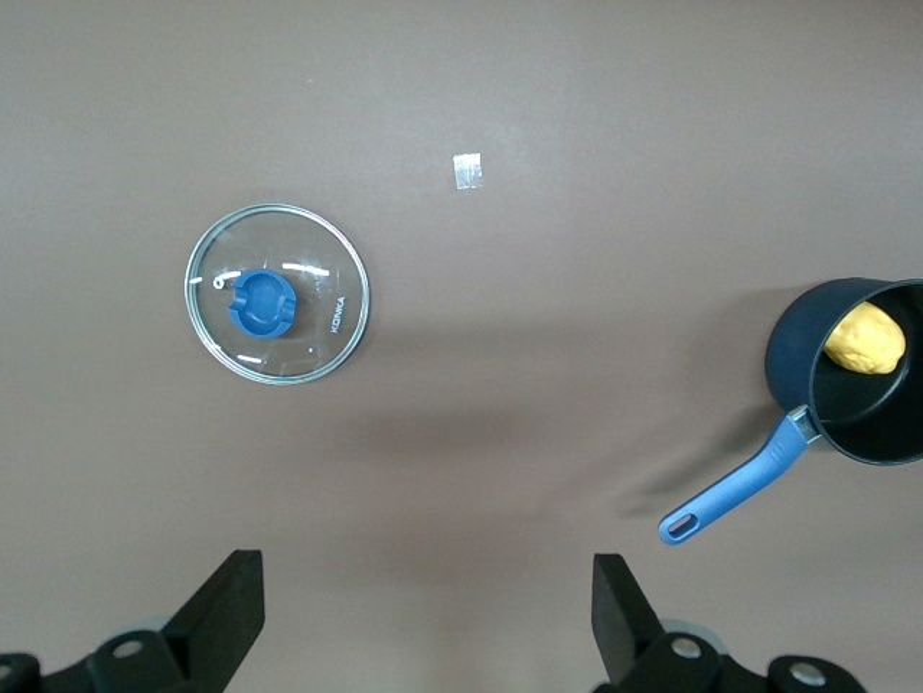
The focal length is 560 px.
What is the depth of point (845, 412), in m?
0.566
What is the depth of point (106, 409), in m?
0.556
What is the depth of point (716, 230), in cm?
53.5
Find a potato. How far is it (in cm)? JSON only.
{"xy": [866, 342], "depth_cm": 51.8}
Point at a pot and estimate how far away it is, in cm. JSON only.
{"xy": [858, 380], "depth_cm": 56.1}
